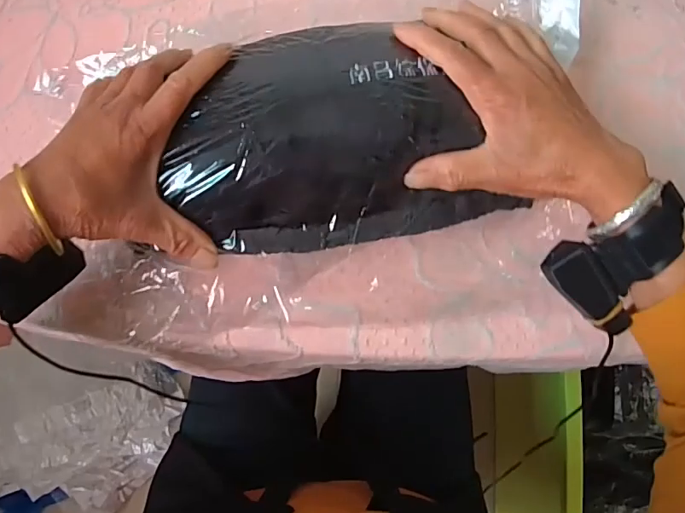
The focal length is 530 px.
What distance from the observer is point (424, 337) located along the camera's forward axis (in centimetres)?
36.6

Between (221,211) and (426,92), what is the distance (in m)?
0.14

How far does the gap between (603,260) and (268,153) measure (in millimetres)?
216

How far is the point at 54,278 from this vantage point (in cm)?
29.7

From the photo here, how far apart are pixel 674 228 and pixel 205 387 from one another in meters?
0.47

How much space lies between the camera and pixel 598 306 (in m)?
0.31

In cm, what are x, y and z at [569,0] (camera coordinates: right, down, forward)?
(19.8, -21.3, 38.0)

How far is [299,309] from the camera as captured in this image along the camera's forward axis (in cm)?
36.2

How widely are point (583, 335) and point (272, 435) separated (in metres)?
0.31

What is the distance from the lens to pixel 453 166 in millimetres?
307

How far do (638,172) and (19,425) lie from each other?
105.6 centimetres

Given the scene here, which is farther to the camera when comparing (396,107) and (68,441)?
(68,441)

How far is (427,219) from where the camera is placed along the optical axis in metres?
0.33

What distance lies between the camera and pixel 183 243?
0.30 metres

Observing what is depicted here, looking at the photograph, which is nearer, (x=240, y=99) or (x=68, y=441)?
(x=240, y=99)

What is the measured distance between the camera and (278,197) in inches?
12.22

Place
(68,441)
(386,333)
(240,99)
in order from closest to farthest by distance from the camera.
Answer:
(240,99), (386,333), (68,441)

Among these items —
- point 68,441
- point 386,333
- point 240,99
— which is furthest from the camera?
point 68,441

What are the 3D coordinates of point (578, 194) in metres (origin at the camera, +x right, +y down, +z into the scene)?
(0.141, -0.034, 0.288)

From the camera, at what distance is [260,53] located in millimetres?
307

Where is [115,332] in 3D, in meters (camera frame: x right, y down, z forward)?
(-0.153, 0.055, 0.331)

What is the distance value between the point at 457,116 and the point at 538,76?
0.06 metres

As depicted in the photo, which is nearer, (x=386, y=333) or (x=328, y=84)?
(x=328, y=84)
